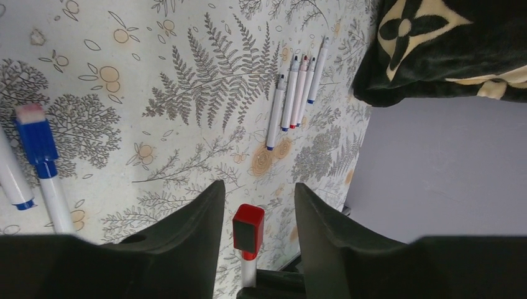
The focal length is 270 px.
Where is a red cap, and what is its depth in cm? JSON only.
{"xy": [247, 220], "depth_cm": 12.8}
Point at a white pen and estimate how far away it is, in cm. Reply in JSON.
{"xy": [280, 88], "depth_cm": 29.6}
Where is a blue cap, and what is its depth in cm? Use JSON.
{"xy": [28, 205], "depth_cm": 14.7}
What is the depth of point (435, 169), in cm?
59.4
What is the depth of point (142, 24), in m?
0.168
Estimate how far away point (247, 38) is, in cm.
24.0
